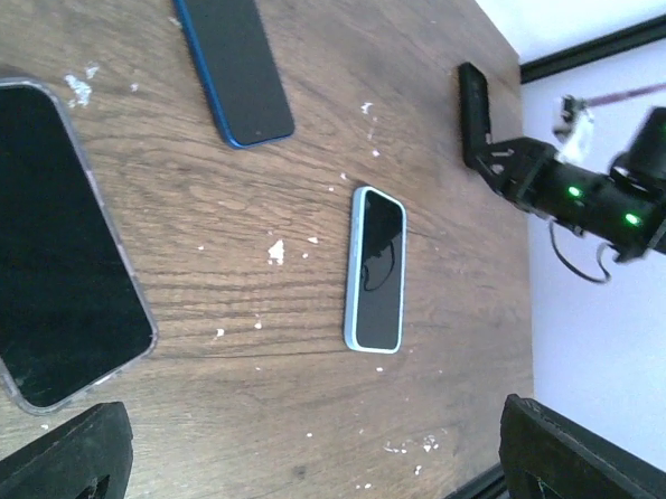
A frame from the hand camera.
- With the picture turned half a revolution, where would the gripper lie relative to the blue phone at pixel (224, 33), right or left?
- Left
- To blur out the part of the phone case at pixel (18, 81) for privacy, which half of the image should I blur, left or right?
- Left
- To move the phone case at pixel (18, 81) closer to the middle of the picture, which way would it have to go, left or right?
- Right
